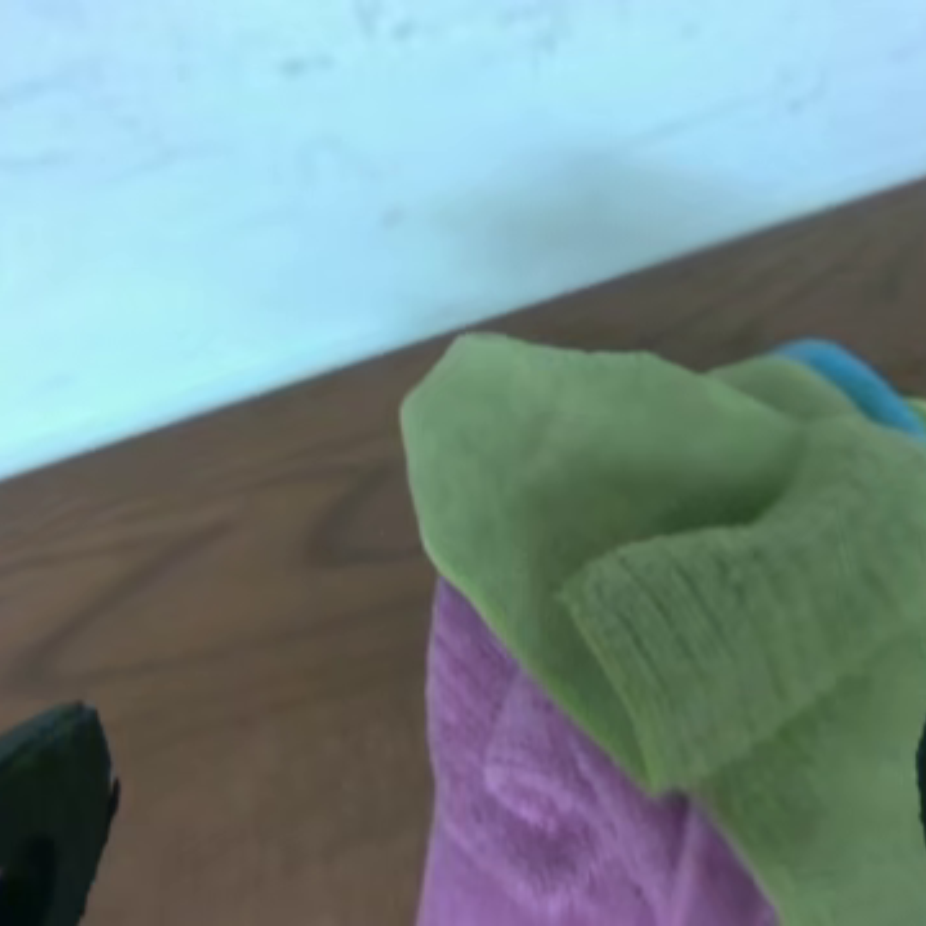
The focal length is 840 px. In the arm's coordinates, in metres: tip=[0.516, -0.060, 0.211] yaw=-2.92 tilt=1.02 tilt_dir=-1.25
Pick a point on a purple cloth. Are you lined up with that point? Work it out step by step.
Purple cloth: at (554, 852)
Going straight down, the gripper lands at: (592, 905)
Offset right in the picture ~ -0.011 m
Offset up in the picture ~ 0.015 m
Picture right, in the arm's axes = (cos(yaw), sin(yaw)) = (cos(-2.92), sin(-2.92)) = (-0.976, -0.220)
Picture up, in the arm's axes = (-sin(yaw), cos(yaw)) = (0.220, -0.976)
Move = offset right * picture right + offset up * picture up = -0.011 * (-0.976, -0.220) + 0.015 * (0.220, -0.976) = (0.014, -0.012) m
New position = tip + move = (0.516, -0.060) + (0.014, -0.012) = (0.530, -0.072) m
Distance to move = sqrt(0.014**2 + (-0.012)**2) = 0.018 m
Lined up (within 0.02 m)? 0.018 < 0.02, so yes
